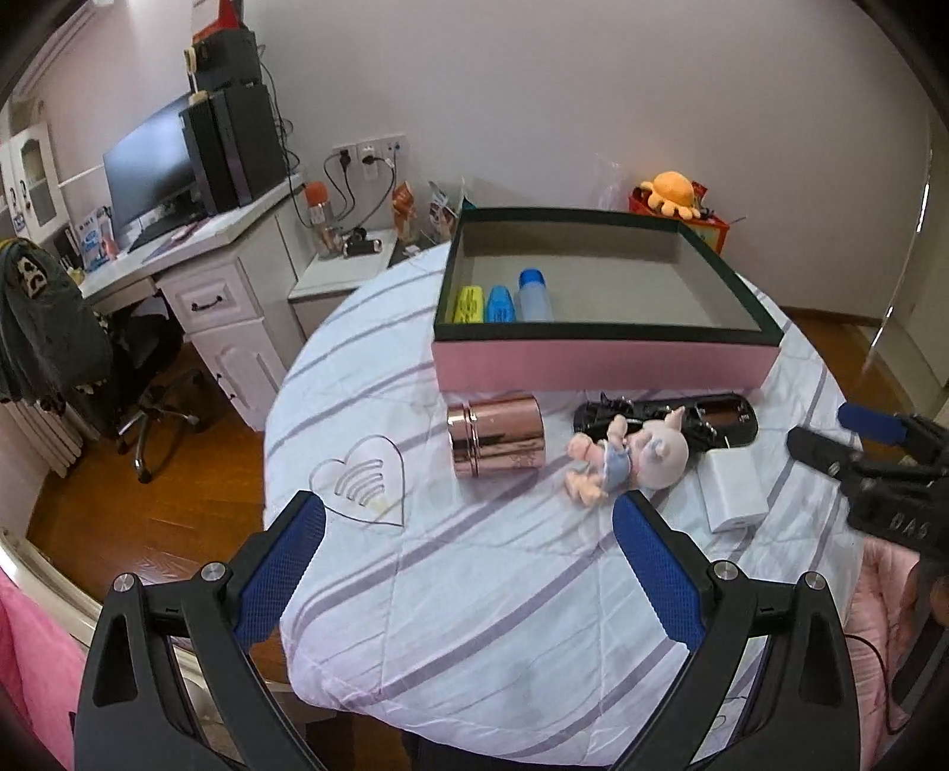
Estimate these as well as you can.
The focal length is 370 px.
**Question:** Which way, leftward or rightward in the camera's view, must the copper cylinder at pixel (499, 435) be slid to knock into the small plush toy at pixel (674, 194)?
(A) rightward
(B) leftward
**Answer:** (A)

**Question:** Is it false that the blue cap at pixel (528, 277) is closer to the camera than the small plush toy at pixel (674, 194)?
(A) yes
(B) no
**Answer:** (B)

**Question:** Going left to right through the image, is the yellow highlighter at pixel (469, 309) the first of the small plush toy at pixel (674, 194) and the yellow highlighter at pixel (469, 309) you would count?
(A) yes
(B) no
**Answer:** (A)

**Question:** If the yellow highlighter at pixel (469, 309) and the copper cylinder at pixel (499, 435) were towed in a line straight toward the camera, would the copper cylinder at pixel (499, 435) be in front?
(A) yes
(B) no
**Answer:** (A)

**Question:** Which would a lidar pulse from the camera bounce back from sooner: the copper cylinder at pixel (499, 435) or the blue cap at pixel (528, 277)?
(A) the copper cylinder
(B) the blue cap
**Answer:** (A)

